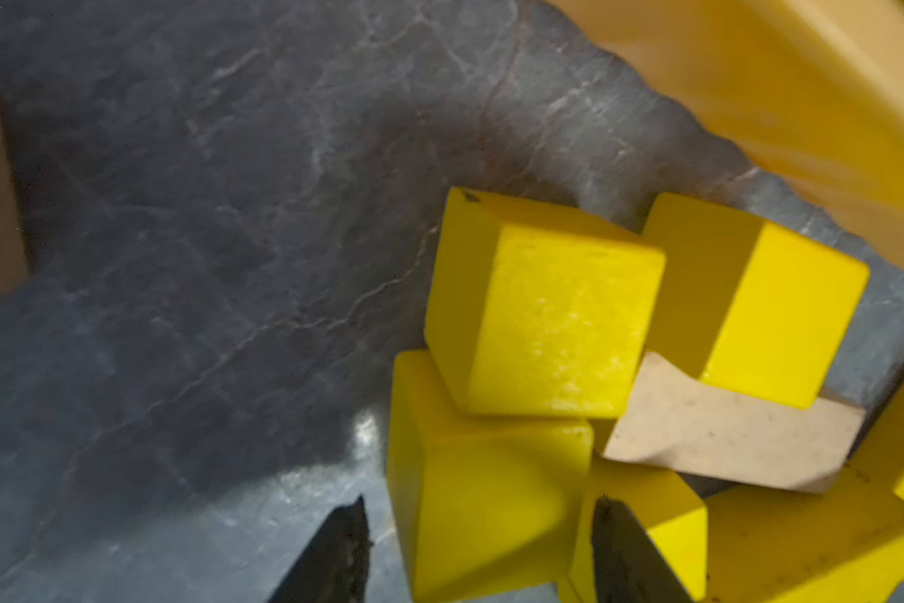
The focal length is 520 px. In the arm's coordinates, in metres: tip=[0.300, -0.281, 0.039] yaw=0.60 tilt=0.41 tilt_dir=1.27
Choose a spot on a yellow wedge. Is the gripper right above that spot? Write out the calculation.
Yellow wedge: pixel (476, 531)
Spot straight below the gripper: (469, 535)
Offset right in the image ≈ -0.002 m
Offset up in the image ≈ 0.008 m
Image right, in the arm's axes = (cos(yaw), sin(yaw)) = (cos(0.60), sin(0.60)) = (0.825, 0.565)
Image up, in the arm's axes = (-sin(yaw), cos(yaw)) = (-0.565, 0.825)
Move = offset right × image right + offset up × image up = -0.002 × (0.825, 0.565) + 0.008 × (-0.565, 0.825) = (-0.006, 0.005) m
Goal = tip + move = (0.300, -0.281) + (-0.006, 0.005) = (0.294, -0.276) m
Distance to move = √((-0.006)² + 0.005²) = 0.008 m
Lined up (within 0.02 m)? 0.008 < 0.02, so yes
